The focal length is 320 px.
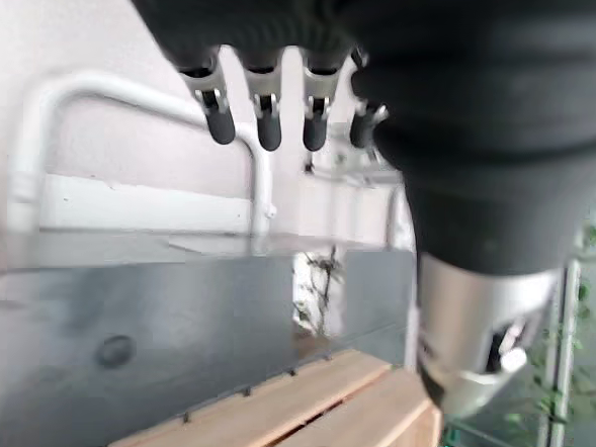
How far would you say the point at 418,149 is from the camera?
0.188 feet

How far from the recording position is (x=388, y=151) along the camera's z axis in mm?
65

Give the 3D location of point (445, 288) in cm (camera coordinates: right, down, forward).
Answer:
(3.1, 1.4, 6.6)

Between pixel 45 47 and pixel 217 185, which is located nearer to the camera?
pixel 45 47

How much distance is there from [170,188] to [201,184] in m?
0.08

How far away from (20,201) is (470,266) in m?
0.64

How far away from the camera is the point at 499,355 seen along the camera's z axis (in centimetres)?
6.8

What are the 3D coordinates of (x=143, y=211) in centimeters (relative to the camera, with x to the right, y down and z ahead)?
(-31.8, -2.3, 66.1)

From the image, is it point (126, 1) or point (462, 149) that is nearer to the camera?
point (462, 149)

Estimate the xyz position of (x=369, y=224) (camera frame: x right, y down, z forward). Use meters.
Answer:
(0.297, 0.003, 1.299)

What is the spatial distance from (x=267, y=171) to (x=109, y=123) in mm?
381

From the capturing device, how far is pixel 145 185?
26.51 inches

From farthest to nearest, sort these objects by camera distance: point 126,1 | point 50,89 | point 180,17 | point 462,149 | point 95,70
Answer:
1. point 126,1
2. point 95,70
3. point 50,89
4. point 180,17
5. point 462,149

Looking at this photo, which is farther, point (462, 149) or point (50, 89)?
point (50, 89)

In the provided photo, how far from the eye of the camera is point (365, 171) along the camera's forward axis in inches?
39.89

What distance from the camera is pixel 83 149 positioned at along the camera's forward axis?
0.60 m

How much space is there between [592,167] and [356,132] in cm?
12.3

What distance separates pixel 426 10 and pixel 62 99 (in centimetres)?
69.7

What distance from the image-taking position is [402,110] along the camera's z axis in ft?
0.19

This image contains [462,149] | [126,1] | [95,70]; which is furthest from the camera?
[126,1]

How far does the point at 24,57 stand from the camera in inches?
21.49

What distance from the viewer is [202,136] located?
2.548ft

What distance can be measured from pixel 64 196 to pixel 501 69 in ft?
2.23
